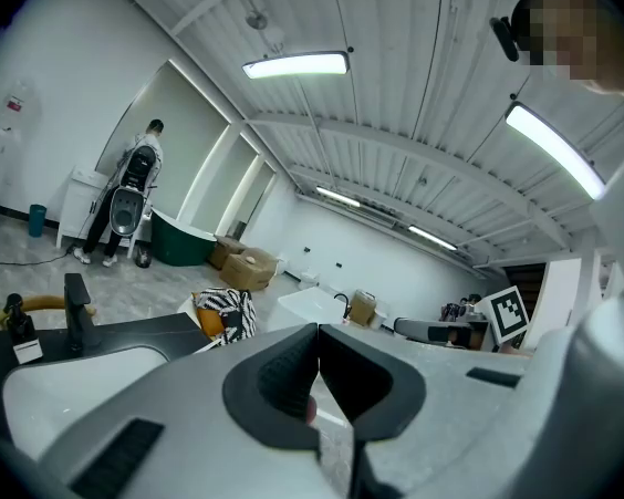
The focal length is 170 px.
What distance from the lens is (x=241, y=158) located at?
3.032 m

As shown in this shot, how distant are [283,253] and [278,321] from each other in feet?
11.916

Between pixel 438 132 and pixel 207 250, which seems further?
pixel 207 250

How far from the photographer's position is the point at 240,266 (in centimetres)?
253.5

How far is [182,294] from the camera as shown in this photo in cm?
163.0

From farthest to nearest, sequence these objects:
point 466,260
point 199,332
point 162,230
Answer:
point 466,260 > point 162,230 > point 199,332

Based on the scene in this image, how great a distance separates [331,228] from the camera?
15.853 feet

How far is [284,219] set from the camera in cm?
519.5

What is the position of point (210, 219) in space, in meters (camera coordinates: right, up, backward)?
(-2.062, 0.595, -3.079)

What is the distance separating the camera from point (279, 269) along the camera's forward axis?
15.228 feet

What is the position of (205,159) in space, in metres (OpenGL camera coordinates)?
(-1.863, 1.541, -2.398)

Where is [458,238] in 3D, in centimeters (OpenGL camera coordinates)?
(312.1, 20.7, -287.6)

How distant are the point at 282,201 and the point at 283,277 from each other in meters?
2.157

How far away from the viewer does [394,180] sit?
2.668m

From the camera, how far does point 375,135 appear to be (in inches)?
67.86

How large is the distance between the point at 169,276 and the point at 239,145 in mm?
2647

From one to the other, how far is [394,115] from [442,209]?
210.9 cm

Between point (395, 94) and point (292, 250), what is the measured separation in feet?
14.501

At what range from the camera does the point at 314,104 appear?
1766mm

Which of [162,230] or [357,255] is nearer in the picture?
[162,230]

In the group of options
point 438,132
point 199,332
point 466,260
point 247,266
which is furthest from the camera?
point 466,260

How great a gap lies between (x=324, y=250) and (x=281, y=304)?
11.049ft

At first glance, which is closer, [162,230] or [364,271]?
[162,230]
